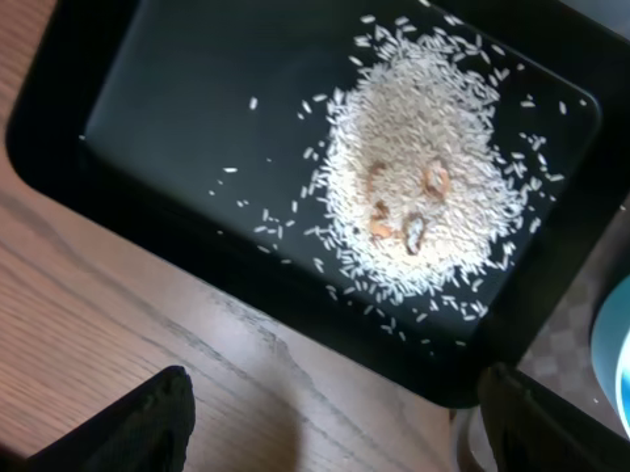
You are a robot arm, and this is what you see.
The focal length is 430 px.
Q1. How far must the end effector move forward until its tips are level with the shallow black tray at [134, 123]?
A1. The along-axis distance from the fingertips to the shallow black tray at [134, 123] works out to 17.0 cm.

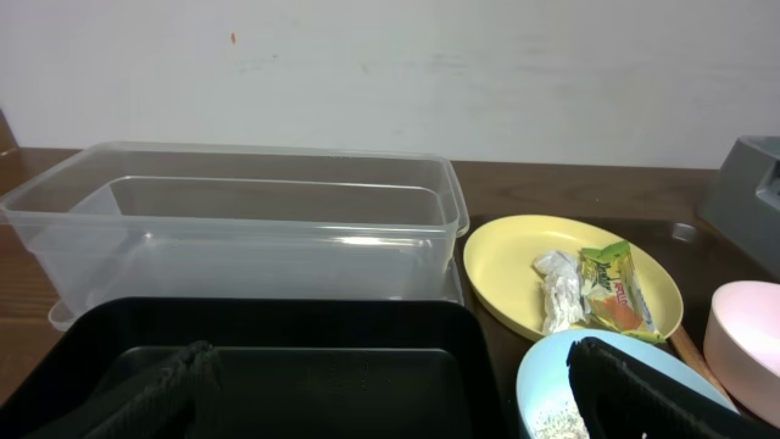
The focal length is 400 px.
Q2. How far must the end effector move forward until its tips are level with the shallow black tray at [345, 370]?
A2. The along-axis distance from the fingertips to the shallow black tray at [345, 370] works out to 13.5 cm.

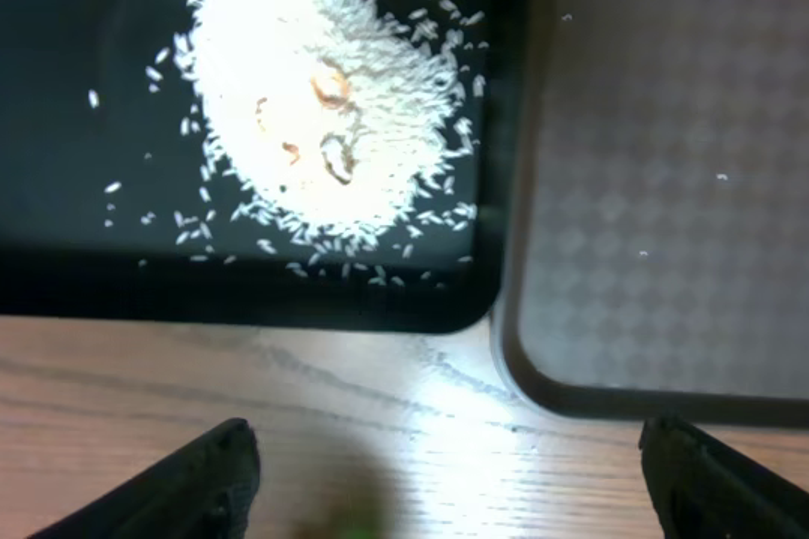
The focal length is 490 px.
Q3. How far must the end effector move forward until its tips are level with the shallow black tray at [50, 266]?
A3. The along-axis distance from the fingertips to the shallow black tray at [50, 266] works out to 13.3 cm.

